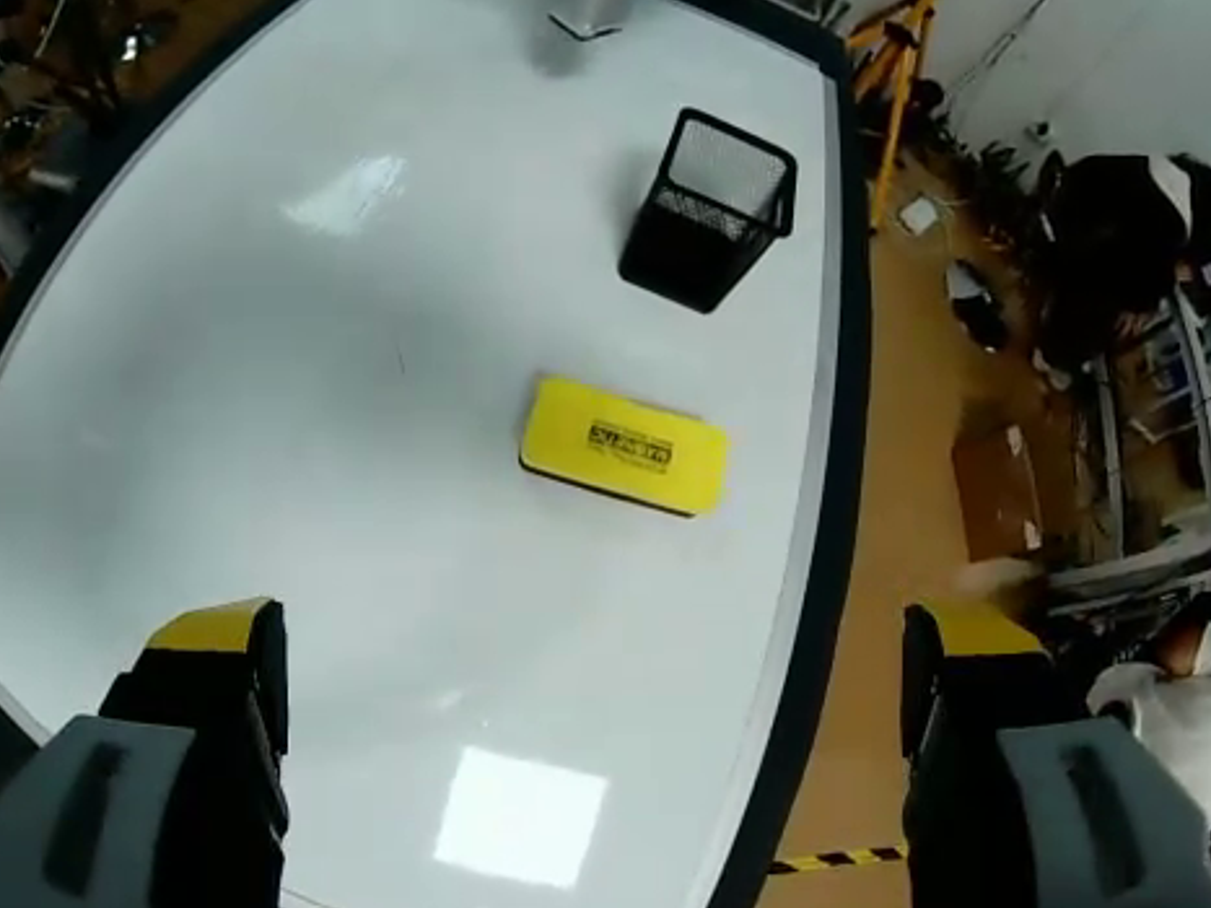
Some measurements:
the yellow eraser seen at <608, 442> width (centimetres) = 5
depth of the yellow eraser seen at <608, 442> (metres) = 0.28
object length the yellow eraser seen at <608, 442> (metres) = 0.11
